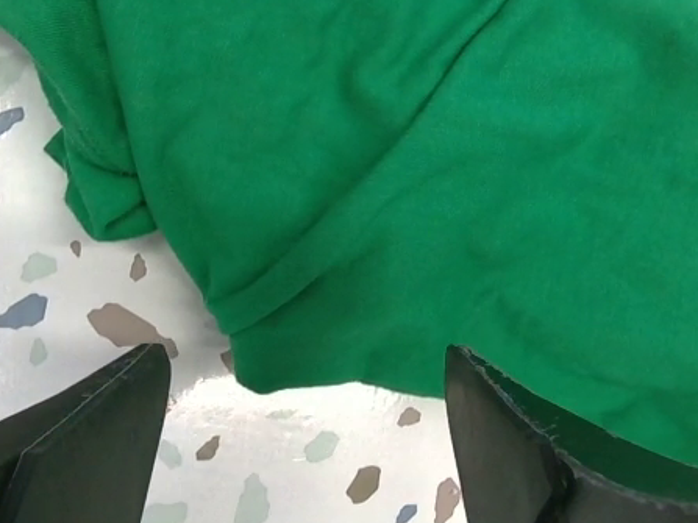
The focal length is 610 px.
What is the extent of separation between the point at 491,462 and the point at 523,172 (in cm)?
11.5

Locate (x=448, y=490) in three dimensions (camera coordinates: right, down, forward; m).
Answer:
(0.041, 0.095, 0.252)

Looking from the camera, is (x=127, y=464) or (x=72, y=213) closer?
(x=127, y=464)

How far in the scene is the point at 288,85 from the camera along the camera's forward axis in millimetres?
168

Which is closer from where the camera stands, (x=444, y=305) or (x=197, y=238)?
(x=197, y=238)

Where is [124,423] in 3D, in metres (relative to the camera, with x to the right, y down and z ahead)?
(-0.043, 0.031, 0.116)

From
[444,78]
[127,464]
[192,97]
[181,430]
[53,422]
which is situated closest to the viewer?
[53,422]

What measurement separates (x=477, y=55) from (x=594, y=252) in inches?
3.25

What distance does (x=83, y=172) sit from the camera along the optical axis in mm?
164

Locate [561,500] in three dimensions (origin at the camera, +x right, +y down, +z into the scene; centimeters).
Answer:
(2.6, 3.0, 7.6)

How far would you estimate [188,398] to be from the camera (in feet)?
0.683

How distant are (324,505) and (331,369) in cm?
6.8

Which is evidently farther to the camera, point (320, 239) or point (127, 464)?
point (320, 239)

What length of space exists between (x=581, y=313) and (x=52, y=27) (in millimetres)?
189

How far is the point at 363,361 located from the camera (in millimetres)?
200

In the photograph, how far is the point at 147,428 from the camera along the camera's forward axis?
0.132 metres

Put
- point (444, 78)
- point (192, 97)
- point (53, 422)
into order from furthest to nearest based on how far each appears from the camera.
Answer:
point (444, 78) > point (192, 97) > point (53, 422)

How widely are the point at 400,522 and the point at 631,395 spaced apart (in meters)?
0.103

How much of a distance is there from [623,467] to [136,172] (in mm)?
136

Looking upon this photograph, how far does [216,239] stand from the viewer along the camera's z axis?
0.172m

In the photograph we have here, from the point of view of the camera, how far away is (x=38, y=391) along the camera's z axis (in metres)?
0.190

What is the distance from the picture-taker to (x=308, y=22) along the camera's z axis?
6.57 inches

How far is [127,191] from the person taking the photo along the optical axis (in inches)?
6.54
